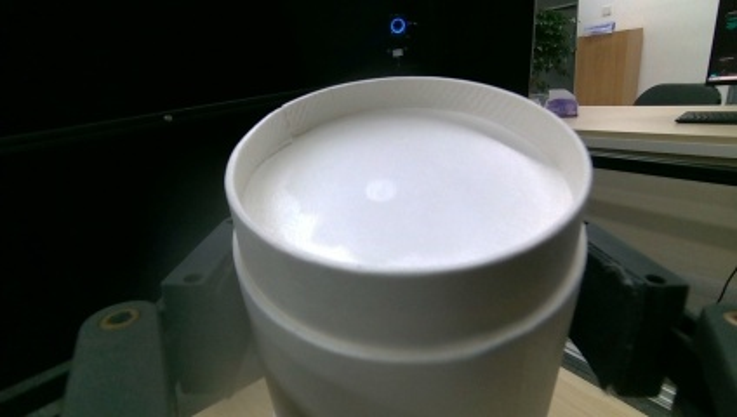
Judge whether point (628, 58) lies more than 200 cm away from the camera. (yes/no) yes
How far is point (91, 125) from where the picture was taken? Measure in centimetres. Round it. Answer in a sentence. Point (91, 125) sits about 88 cm away.
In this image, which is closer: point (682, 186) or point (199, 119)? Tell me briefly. Looks like point (199, 119).
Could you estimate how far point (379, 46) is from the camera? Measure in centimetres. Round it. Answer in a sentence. Point (379, 46) sits about 111 cm away.
